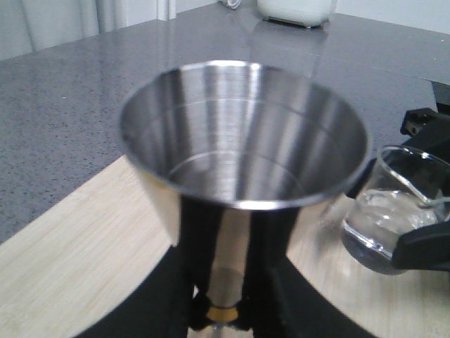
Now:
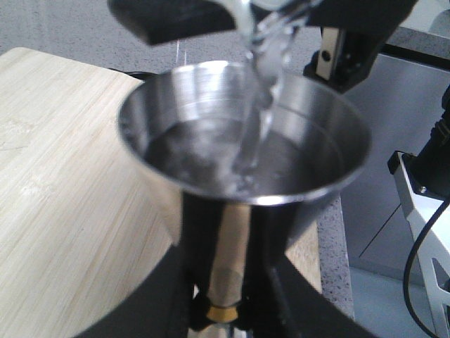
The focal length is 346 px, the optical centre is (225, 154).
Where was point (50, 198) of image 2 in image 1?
hidden
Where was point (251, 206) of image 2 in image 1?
moved
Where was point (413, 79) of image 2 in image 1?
out of view
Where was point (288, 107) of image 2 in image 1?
moved
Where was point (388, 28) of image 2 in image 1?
moved
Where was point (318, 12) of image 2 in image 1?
moved
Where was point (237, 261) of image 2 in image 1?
on the gripper
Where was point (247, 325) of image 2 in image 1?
on the gripper
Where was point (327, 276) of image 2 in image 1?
out of view
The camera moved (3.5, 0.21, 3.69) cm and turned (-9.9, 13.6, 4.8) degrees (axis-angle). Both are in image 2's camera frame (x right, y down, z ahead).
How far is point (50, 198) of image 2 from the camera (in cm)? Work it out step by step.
Same point in image 1: hidden, so can't triangulate
Depth by eye ≈ 20.3 cm
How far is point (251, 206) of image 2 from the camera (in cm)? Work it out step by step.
Same point in image 1: it moved, so can't triangulate
Depth by eye ≈ 4.9 cm
